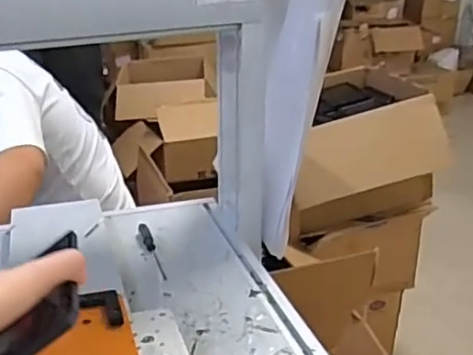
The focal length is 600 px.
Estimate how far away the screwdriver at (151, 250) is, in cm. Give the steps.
Edge pixels: (138, 224), (164, 281)
True span across the line of sight ≈ 7.7 cm
Span in the image = √((164 - 138)² + (281 - 224)²) = 63 px
Distance = focal length × true span / span in the image = 600 × 7.7 / 63 = 73.3 cm
